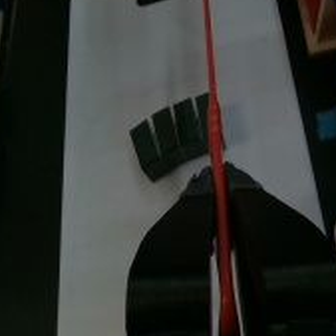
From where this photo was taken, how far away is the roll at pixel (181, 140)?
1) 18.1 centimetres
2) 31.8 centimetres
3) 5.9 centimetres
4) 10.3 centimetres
2
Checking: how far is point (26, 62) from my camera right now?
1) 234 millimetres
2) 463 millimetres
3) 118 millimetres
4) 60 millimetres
2
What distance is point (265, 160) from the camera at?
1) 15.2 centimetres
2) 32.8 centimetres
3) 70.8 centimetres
2
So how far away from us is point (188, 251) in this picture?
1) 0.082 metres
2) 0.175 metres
1
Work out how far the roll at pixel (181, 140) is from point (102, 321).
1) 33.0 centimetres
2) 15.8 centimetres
2
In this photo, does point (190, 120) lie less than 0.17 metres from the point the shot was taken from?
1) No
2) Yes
1
